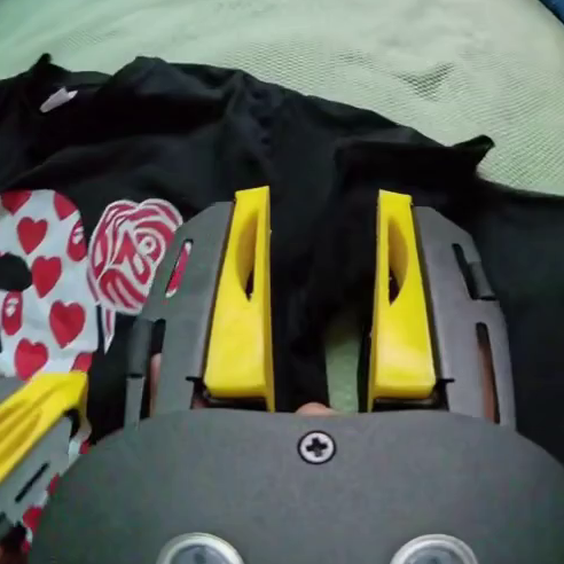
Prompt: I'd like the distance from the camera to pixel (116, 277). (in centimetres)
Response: 24.2 centimetres

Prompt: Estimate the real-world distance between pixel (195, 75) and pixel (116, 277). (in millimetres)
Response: 226 millimetres

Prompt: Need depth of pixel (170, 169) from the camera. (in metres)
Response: 0.264 metres

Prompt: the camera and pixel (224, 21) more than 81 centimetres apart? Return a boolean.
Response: false

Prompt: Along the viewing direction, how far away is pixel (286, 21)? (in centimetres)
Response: 36.0 centimetres

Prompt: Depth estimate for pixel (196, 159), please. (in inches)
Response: 10.5 inches

